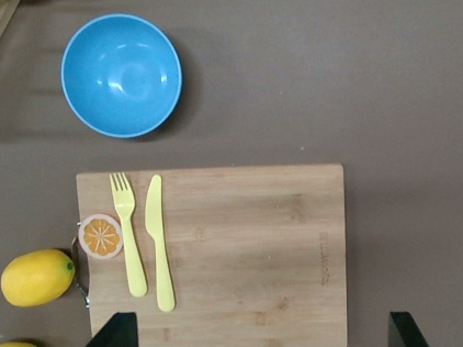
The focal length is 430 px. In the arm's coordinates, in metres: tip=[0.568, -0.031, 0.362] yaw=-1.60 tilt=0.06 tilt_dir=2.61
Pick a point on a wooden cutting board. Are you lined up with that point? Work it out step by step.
Wooden cutting board: pixel (257, 233)
Where the gripper would land: (292, 169)
Offset right in the image ≈ -0.045 m
Offset up in the image ≈ -0.079 m
Image right, in the arm's axes = (cos(yaw), sin(yaw)) = (cos(-1.60), sin(-1.60)) = (-0.029, -1.000)
Image up, in the arm's axes = (-sin(yaw), cos(yaw)) = (1.000, -0.029)
Move = offset right * image right + offset up * image up = -0.045 * (-0.029, -1.000) + (-0.079) * (1.000, -0.029) = (-0.078, 0.047) m
Goal = tip + move = (0.568, -0.031) + (-0.078, 0.047) = (0.490, 0.016) m
Distance to move = sqrt((-0.078)^2 + 0.047^2) = 0.091 m
Lined up (within 0.02 m)? 0.091 >= 0.02, so no
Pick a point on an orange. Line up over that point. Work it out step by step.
Orange: pixel (101, 232)
Where the gripper would land: (292, 169)
Offset right in the image ≈ -0.238 m
Offset up in the image ≈ -0.074 m
Image right, in the arm's axes = (cos(yaw), sin(yaw)) = (cos(-1.60), sin(-1.60)) = (-0.029, -1.000)
Image up, in the arm's axes = (-sin(yaw), cos(yaw)) = (1.000, -0.029)
Move = offset right * image right + offset up * image up = -0.238 * (-0.029, -1.000) + (-0.074) * (1.000, -0.029) = (-0.067, 0.240) m
Goal = tip + move = (0.568, -0.031) + (-0.067, 0.240) = (0.501, 0.209) m
Distance to move = sqrt((-0.067)^2 + 0.240^2) = 0.249 m
Already lined up (within 0.02 m)? 0.249 >= 0.02, so no
